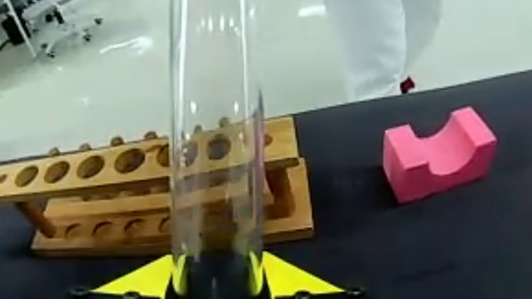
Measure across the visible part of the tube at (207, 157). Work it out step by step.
Real size: about 2.1 cm
Endpoints: (171, 157), (263, 157)
Apparent size = 263 - 171 = 92 px
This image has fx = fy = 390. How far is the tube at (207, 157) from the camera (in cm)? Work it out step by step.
Distance from the camera = focal length * real size / apparent size = 390 * 2.1 / 92 = 8.9 cm
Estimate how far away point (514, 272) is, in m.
0.186
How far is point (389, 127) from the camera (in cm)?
32.1
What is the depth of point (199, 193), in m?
0.087
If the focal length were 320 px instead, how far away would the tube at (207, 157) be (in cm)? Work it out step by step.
Distance from the camera = focal length * real size / apparent size = 320 * 2.1 / 92 = 7.3 cm
